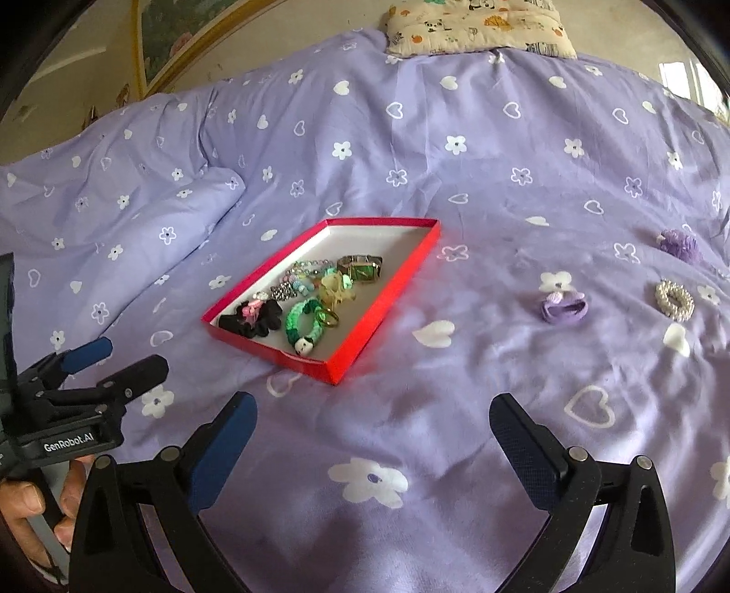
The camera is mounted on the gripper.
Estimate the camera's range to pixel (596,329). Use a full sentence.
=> Measured from the camera, pixel (596,329) is 18.4 cm away.
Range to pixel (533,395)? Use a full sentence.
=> The z-distance from the camera to pixel (533,395) is 16.0 cm.
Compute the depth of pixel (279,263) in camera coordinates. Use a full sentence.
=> In camera coordinates, pixel (279,263) has a depth of 40.8 cm.
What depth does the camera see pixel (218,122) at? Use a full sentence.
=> Pixel (218,122) sits 61.6 cm from the camera.
